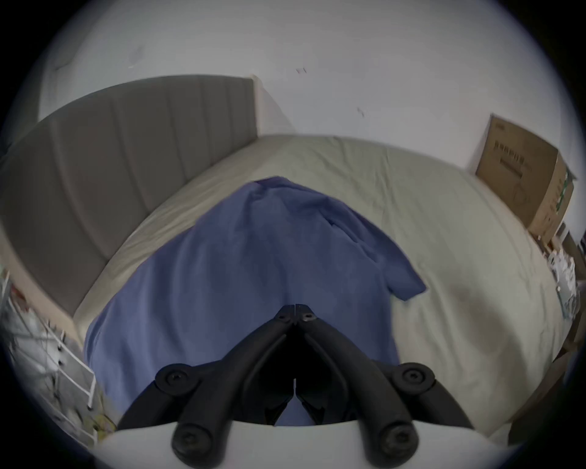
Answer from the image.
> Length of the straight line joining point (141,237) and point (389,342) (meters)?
~0.451m
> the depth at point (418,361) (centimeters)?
~12.2cm
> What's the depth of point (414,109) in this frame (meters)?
~0.638m
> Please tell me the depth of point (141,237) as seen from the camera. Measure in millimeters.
~272mm
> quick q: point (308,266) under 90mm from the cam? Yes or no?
no
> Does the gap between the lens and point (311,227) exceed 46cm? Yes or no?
no
